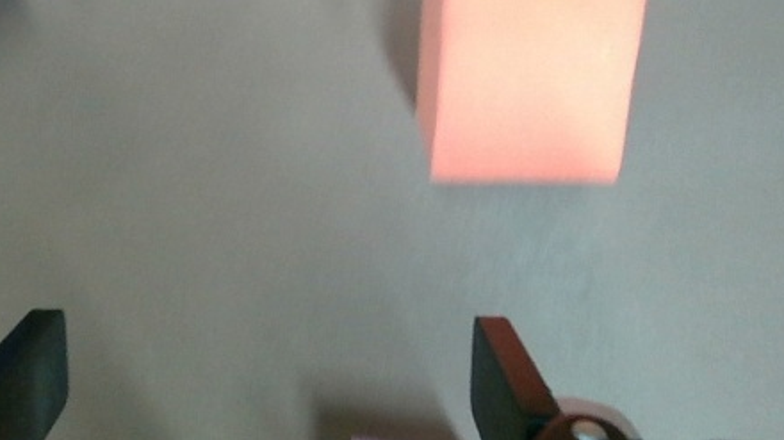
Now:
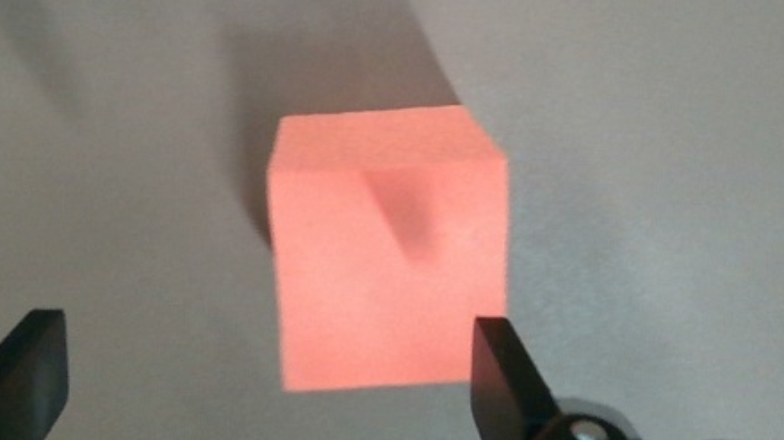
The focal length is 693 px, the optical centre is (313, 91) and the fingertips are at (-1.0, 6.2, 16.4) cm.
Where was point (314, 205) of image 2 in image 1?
[475, 17]
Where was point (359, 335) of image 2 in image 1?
[502, 133]
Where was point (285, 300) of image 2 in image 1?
[442, 96]
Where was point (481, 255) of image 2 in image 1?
[614, 71]
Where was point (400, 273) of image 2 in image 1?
[543, 81]
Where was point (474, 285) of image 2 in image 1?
[606, 95]
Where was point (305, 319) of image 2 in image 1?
[457, 116]
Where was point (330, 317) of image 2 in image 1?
[478, 116]
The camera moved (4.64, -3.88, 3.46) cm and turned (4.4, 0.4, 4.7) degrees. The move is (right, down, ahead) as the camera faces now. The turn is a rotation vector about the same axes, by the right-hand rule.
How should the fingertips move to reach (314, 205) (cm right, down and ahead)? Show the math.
Same point in image 1: (475, 17)
Lens distortion: small
With the camera's turn undone = (475, 17) rotated by (-4.4, -0.4, -4.7) degrees = (465, 58)
Disparity in x = 465 - 314 = 151 px
Pixels from centre = 465 - 313 = 152 px
Depth = (focal length * move right - pixels from centre * move ahead) / disparity = (693 * 4.64 - 152 * 3.46) / 151 = (3215.52 - 525.92) / 151 = 2689.6 / 151 = 17.8 cm
Right of the camera = (x - centre x) * depth / focal length = (314 - 313) * 17.8 / 693 = 0.0 cm
Down from the camera = (y - centre y) * depth / focal length = (205 - 91) * 17.8 / 693 = 2.9 cm
From the fingertips = (right, down, depth) - fingertips = (0.0, 2.9, 17.8) - (-1.0, 6.2, 16.4) = (1.0, -3.3, 1.4) cm
Would closing now pinch that exact spot? no
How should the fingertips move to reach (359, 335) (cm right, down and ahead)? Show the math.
Same point in image 1: (502, 133)
Lens distortion: small
With the camera's turn undone = (502, 133) rotated by (-4.4, -0.4, -4.7) degrees = (503, 171)
Disparity in y = 171 - 335 = -164 px
Pixels from centre = 171 - 91 = 80 px
Depth = (focal length * move down - pixels from centre * move ahead) / disparity = (693 * (-3.88) - 80 * 3.46) / (-164) = (-2688.84 - 276.8) / (-164) = -2965.64 / (-164) = 18.1 cm
Right of the camera = (x - centre x) * depth / focal length = (359 - 313) * 18.1 / 693 = 1.2 cm
Down from the camera = (y - centre y) * depth / focal length = (335 - 91) * 18.1 / 693 = 6.4 cm
From the fingertips = (right, down, depth) - fingertips = (1.2, 6.4, 18.1) - (-1.0, 6.2, 16.4) = (2.2, 0.2, 1.7) cm
Would closing now pinch that exact spot? no
